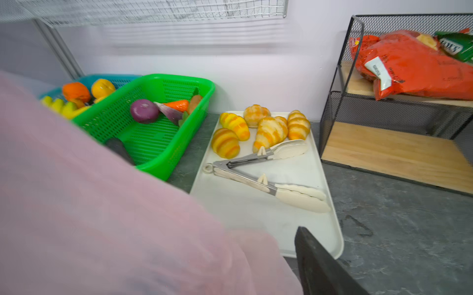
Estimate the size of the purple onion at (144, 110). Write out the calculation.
Physical span ≈ 6.8 cm
Edge pixels: (144, 99), (144, 123)
Span in pixels = 123 − 99 = 24 px
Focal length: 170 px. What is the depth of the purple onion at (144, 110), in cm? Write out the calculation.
Depth = focal length × physical span / span in pixels = 170 × 6.8 / 24 = 48.2 cm
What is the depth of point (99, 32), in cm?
53.6
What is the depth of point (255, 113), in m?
0.468
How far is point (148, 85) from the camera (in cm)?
55.3
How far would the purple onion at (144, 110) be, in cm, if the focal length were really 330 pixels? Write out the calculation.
Depth = focal length × physical span / span in pixels = 330 × 6.8 / 24 = 93.5 cm
